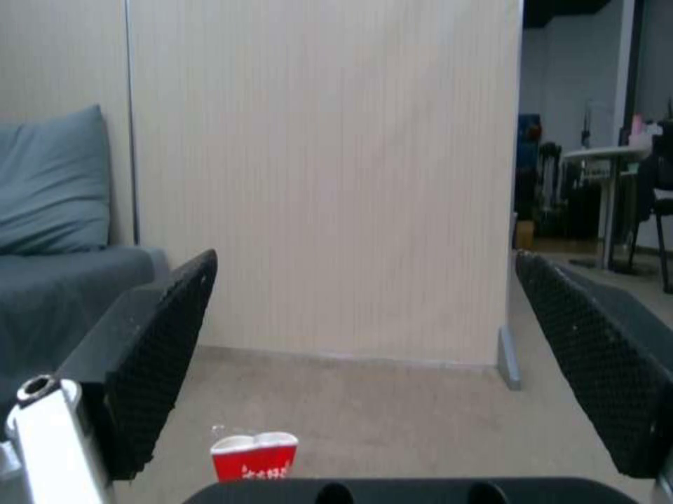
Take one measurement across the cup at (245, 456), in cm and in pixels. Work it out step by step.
True size ≈ 14.0 cm
Edge pixels: (212, 458), (296, 453)
Size in the image = √((296 − 212)² + (458 − 453)²) = 84 px
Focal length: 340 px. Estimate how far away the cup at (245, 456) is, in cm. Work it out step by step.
Distance = focal length × true size ÷ size in the image = 340 × 14.0 ÷ 84 = 56.7 cm
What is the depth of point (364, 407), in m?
0.960
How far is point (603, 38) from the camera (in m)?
4.694
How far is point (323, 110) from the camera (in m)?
1.137
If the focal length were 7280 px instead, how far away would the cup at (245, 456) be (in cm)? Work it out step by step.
Distance = focal length × true size ÷ size in the image = 7280 × 14.0 ÷ 84 = 1213.3 cm
